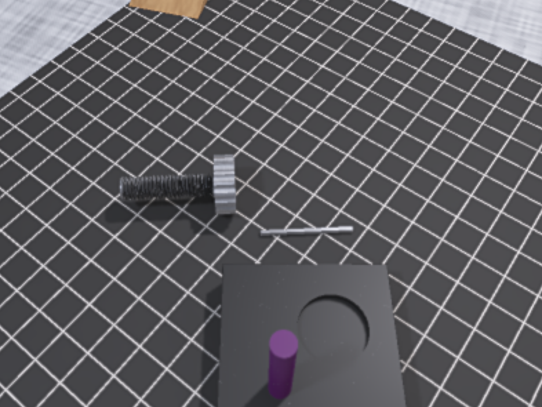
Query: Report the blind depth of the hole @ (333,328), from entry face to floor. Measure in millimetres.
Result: 4 mm
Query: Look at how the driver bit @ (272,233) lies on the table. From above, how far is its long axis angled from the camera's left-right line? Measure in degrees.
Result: 3°
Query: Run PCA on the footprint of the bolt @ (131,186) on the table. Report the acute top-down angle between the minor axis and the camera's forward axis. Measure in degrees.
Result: 4°
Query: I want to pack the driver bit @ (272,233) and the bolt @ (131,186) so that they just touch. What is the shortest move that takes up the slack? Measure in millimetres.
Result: 14 mm
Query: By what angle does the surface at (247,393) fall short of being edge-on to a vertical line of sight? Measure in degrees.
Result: 90°
